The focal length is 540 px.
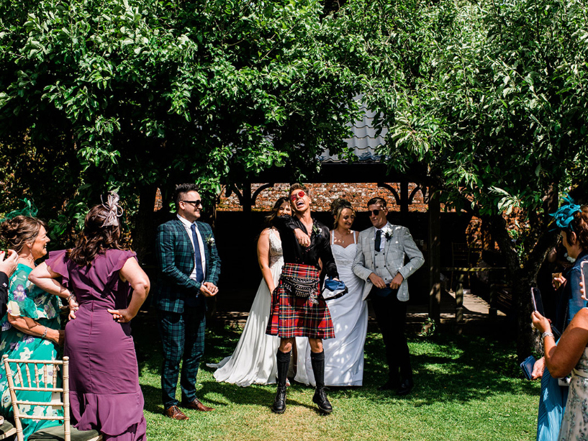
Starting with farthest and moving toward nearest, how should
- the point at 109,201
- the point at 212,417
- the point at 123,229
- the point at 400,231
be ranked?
the point at 123,229
the point at 400,231
the point at 212,417
the point at 109,201

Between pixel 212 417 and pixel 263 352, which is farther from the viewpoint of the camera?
pixel 263 352

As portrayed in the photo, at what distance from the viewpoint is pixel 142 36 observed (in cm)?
459

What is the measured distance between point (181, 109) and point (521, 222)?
5.81 m

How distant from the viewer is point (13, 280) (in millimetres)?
3519

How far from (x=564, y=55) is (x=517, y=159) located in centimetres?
98

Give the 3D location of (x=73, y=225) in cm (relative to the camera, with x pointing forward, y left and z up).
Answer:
(580, 237, -5)

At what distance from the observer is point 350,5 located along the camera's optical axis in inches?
228

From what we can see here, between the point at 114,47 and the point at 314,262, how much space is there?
2.56 meters

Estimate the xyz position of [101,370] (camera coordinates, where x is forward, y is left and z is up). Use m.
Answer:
(3.25, 1.16, -0.90)

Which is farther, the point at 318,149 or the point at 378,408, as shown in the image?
the point at 318,149

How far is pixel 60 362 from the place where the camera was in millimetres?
2882

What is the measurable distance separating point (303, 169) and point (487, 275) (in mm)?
5347

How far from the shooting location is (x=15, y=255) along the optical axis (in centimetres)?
291

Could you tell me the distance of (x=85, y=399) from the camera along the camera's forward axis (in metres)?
3.25

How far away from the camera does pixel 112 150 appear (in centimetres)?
503

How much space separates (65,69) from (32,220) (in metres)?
1.77

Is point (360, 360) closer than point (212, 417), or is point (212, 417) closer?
point (212, 417)

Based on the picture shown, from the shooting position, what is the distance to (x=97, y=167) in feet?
16.8

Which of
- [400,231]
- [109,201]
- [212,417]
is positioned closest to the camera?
[109,201]

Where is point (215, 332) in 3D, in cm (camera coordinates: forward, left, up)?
(828, 121, -173)

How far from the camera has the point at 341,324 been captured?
572 centimetres

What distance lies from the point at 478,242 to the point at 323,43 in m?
8.10
